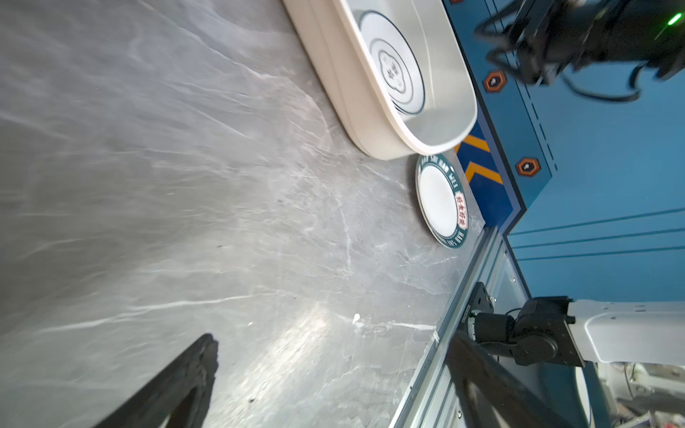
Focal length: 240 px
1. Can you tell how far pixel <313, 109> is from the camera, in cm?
31.2
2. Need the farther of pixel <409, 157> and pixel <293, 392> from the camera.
pixel <409, 157>
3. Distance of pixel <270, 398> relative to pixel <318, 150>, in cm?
24.7
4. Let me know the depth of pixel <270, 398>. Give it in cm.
20.8
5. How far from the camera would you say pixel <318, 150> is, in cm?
30.4
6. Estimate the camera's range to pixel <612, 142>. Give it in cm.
45.5
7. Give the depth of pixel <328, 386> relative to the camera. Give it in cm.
24.5
